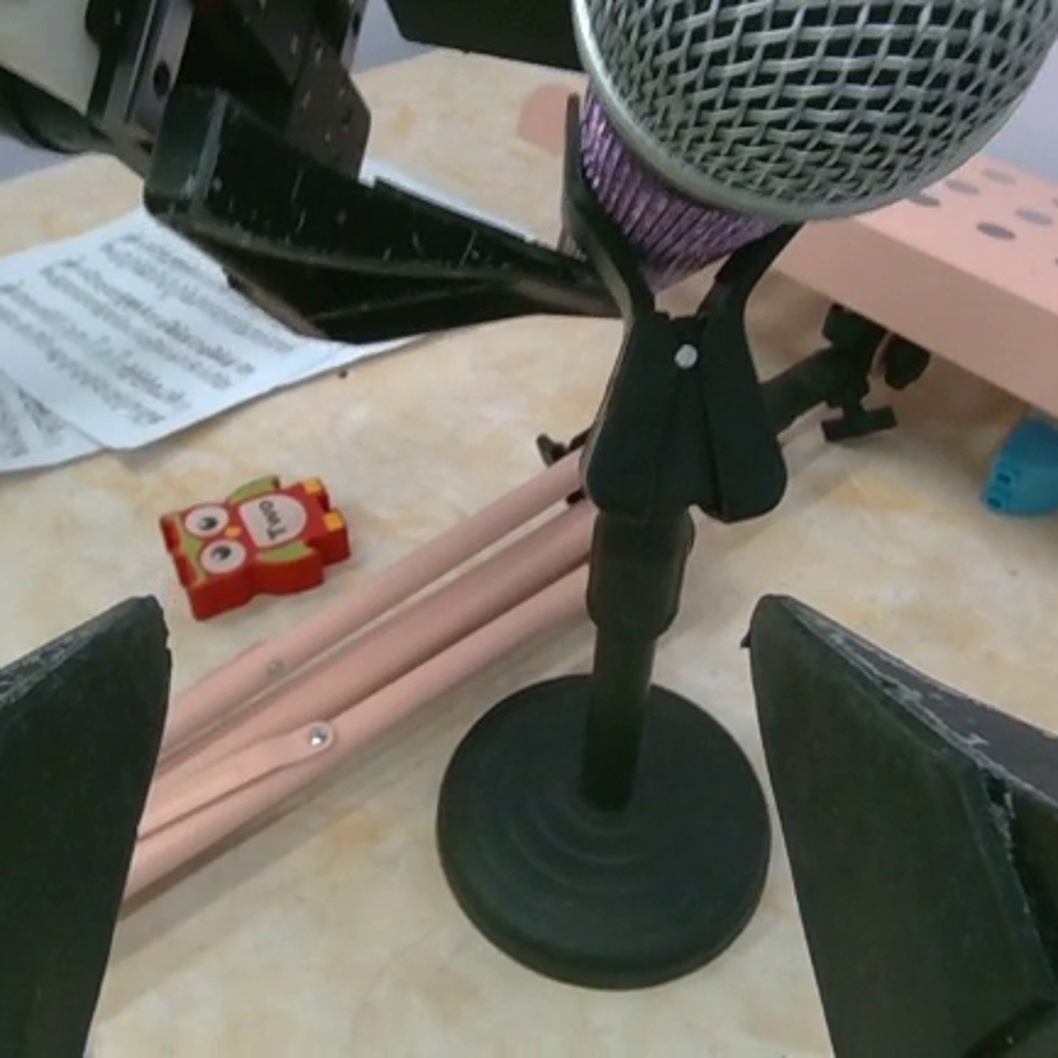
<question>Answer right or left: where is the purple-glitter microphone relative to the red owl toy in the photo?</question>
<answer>right</answer>
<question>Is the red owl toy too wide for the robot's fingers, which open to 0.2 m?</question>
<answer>no</answer>
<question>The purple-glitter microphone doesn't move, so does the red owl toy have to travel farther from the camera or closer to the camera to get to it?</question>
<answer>closer</answer>
